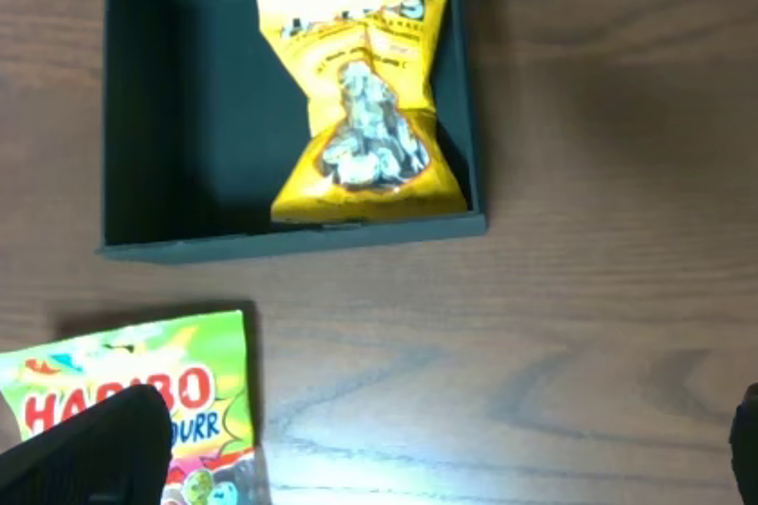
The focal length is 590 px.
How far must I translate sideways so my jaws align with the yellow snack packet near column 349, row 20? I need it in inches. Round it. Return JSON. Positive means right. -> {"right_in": -2}
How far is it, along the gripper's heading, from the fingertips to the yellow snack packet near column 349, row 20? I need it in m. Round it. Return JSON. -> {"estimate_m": 0.29}
